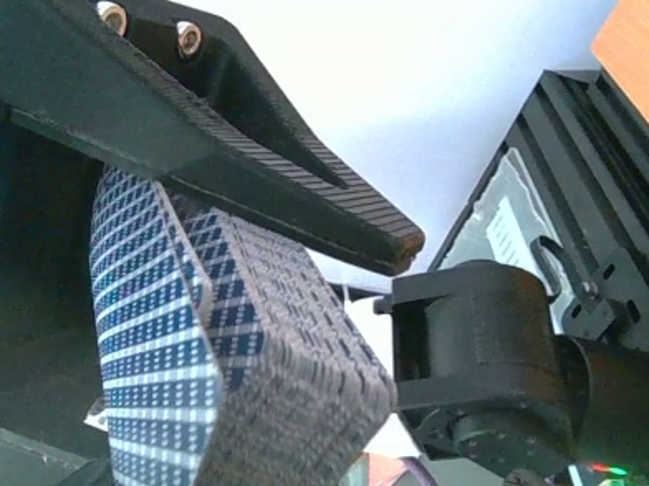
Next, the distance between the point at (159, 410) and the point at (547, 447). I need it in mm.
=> 237
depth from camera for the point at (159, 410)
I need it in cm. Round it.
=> 7
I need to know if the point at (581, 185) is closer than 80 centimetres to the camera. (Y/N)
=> Y
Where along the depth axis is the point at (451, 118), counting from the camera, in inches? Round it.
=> 22
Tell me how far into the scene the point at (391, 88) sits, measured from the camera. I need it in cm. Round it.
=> 55
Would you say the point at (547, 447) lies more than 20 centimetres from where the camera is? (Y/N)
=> Y
